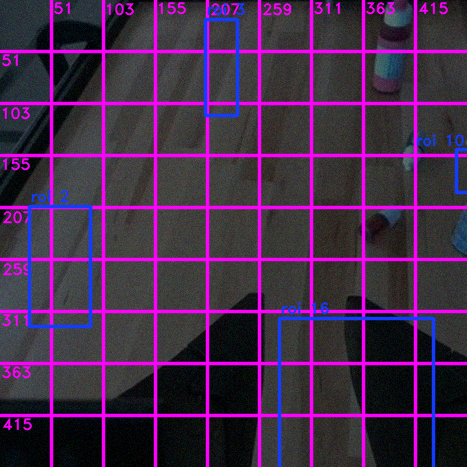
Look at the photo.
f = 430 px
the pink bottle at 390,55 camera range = 46.9 cm
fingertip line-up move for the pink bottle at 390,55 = right 11.7 cm and up 8.9 cm
